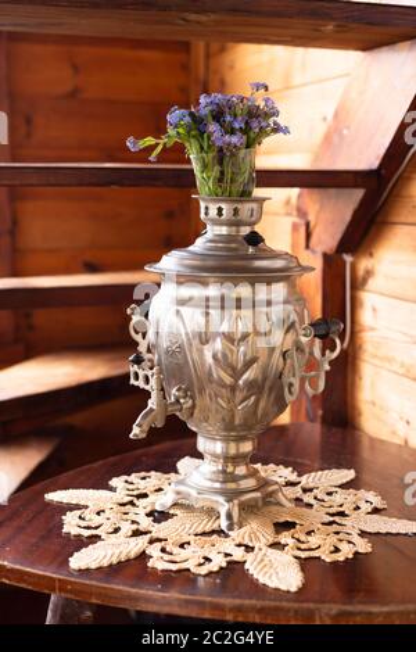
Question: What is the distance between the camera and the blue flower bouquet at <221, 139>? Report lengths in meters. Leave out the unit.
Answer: 1.850

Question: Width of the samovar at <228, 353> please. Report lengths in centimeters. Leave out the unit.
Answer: 26.4

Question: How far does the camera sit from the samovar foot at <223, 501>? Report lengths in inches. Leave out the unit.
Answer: 76.6

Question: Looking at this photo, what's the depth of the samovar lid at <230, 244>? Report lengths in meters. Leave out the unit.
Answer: 1.920

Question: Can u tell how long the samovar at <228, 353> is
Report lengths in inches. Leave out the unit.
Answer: 17.5

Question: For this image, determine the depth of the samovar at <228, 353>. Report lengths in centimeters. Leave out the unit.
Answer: 188.6

